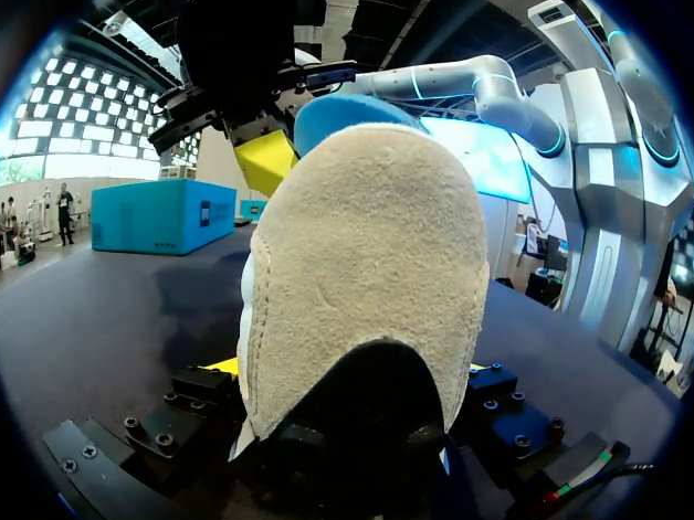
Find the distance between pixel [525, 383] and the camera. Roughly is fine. 5 inches.
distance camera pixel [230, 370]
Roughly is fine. 3 inches.
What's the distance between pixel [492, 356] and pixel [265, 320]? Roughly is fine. 8 inches.
